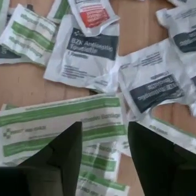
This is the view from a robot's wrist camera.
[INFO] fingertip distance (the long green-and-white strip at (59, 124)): 0.033 metres.
